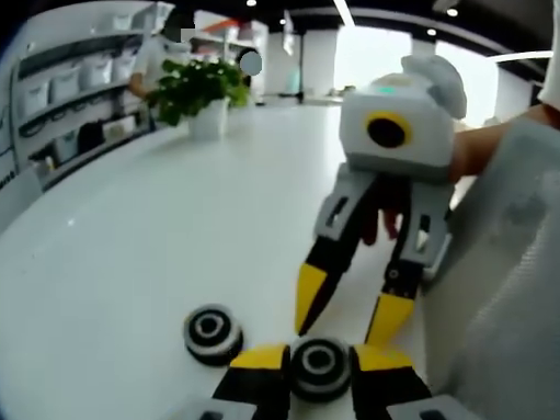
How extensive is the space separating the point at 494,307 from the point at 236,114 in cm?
143.8

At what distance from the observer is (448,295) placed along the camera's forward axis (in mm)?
159

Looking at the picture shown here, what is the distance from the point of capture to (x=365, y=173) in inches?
6.26

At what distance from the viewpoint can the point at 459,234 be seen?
0.179m

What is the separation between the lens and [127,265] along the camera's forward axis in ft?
0.722

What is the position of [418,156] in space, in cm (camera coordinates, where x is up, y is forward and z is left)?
(3.4, 11.7, -7.9)

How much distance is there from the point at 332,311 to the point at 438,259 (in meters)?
0.090

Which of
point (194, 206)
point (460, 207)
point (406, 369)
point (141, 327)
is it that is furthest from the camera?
point (194, 206)

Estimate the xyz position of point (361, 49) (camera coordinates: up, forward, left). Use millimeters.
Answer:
(3422, 3832, -1507)

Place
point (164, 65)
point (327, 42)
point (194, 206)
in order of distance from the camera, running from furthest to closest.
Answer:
point (327, 42) → point (164, 65) → point (194, 206)

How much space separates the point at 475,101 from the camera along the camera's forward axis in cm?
300.4

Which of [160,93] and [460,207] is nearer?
[460,207]

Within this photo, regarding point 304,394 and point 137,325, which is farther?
point 137,325

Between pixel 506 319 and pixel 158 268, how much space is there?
313 mm

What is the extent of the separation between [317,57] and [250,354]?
536.8 centimetres

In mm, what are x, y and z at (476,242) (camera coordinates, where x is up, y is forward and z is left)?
(-25, 156, -177)

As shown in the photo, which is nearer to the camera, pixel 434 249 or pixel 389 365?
pixel 389 365

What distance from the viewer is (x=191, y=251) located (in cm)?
23.7

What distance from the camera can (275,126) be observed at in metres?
0.854

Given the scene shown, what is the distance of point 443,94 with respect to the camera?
97 mm

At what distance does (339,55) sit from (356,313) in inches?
206.98

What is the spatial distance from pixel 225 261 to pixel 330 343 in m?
0.134

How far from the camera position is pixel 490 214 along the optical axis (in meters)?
0.147
